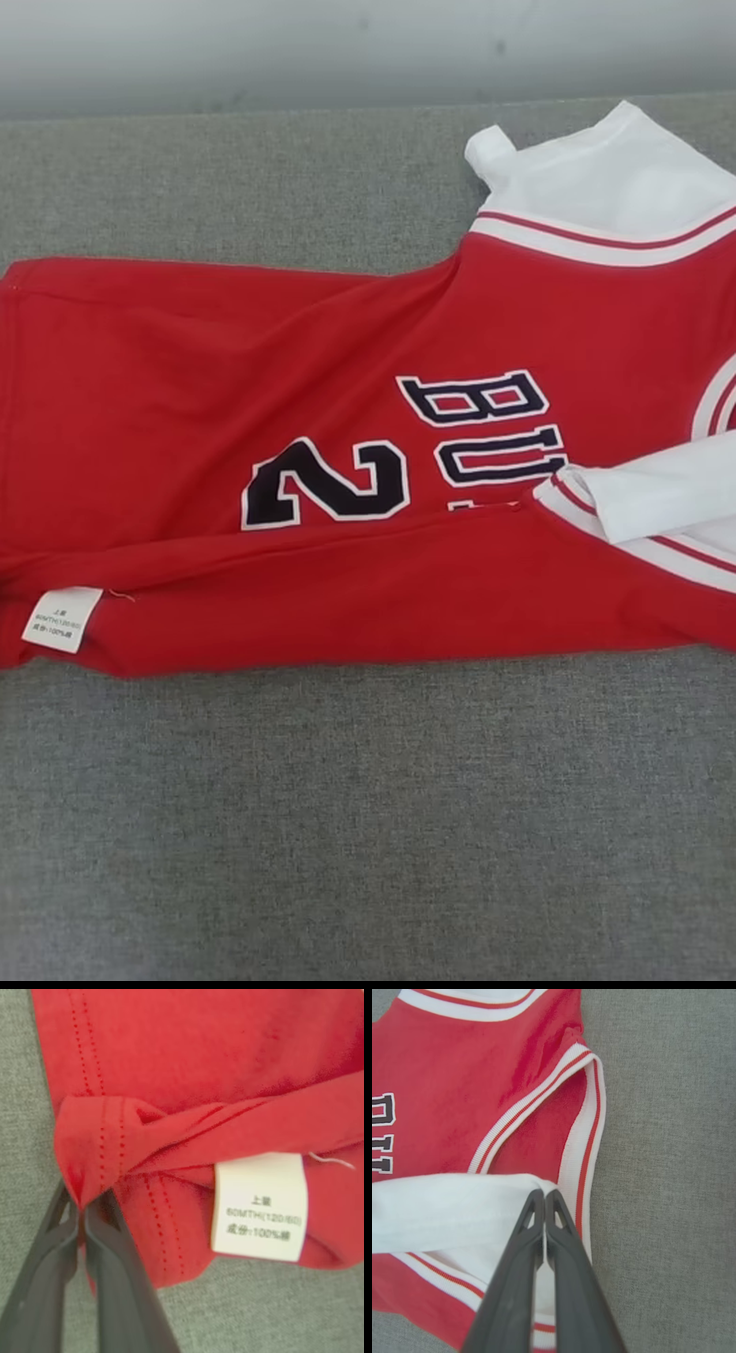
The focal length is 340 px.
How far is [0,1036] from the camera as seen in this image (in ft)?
0.30

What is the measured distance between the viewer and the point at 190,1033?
11.8cm

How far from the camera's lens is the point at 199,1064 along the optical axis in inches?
4.65

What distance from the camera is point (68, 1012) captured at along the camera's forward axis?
0.10 meters

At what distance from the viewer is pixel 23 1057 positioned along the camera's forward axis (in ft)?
0.31

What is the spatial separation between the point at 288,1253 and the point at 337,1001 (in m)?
0.10

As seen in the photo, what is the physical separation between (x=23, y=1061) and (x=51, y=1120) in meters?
0.02

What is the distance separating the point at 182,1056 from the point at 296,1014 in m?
0.05

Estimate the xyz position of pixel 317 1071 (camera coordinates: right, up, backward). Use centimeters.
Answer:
(4.7, 3.6, -13.5)

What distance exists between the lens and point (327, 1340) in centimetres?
13.6

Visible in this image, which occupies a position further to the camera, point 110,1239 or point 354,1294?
point 354,1294

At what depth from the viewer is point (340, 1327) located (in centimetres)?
13.9

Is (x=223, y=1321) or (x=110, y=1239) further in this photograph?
(x=223, y=1321)

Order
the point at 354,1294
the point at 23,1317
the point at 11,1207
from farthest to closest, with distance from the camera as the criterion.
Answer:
1. the point at 354,1294
2. the point at 11,1207
3. the point at 23,1317

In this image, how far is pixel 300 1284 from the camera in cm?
13.1

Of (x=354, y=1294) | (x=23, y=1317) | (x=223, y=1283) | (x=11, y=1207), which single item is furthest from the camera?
(x=354, y=1294)

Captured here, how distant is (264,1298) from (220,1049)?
85 mm

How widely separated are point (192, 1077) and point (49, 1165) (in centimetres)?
5.6

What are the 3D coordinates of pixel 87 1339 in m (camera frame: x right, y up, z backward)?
(-0.028, -0.051, -0.100)

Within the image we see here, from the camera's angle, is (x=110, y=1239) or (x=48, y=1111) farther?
(x=48, y=1111)

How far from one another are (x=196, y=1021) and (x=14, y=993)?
2.45 inches

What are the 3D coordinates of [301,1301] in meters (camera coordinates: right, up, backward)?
(0.038, -0.044, -0.131)

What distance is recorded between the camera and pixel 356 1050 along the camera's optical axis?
0.14m
